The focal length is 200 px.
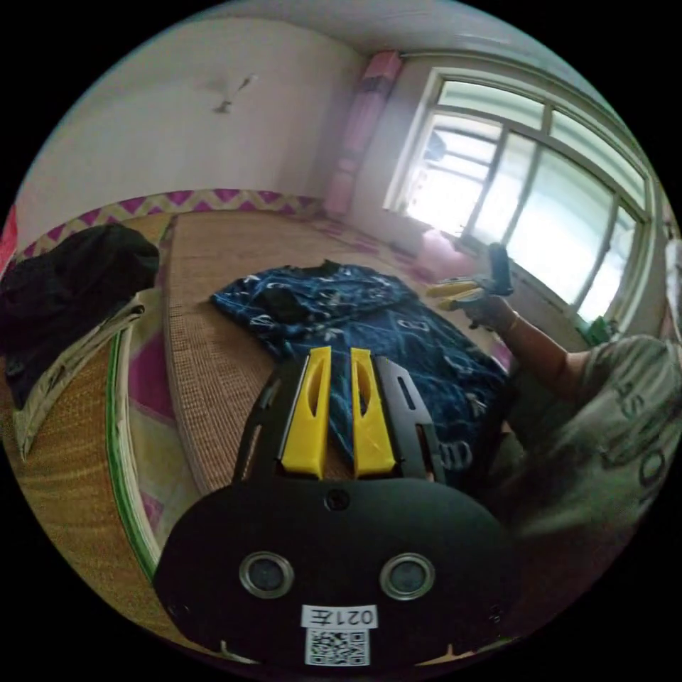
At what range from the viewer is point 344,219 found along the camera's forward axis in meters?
2.050

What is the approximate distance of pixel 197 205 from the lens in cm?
126.2

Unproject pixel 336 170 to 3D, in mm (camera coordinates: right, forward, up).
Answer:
(-108, 1698, 1938)

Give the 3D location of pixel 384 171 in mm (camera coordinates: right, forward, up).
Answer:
(384, 1527, 1758)

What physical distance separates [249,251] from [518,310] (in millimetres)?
1877

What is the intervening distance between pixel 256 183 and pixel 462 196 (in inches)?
78.39

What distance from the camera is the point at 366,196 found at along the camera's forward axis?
177.2 centimetres

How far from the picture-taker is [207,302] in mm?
436

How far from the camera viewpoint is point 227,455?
225 mm

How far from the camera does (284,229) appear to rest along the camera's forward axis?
1.219 m

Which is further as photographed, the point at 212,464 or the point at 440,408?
the point at 440,408

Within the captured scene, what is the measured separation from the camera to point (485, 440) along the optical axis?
349mm

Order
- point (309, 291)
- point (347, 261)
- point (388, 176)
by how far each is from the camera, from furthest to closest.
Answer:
point (388, 176) → point (347, 261) → point (309, 291)

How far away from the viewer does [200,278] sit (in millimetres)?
511

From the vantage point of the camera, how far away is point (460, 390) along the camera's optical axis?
17.58 inches

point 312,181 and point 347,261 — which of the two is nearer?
point 347,261

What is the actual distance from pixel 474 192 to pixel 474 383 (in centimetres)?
180.8

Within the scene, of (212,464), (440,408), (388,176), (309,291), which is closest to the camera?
(212,464)

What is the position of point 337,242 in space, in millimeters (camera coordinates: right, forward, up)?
(-58, 1264, 717)

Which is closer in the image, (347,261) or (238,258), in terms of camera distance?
(238,258)

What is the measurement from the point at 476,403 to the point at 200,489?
0.559 metres

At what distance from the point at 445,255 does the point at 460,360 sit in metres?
0.942

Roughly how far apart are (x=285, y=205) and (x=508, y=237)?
2.260 m
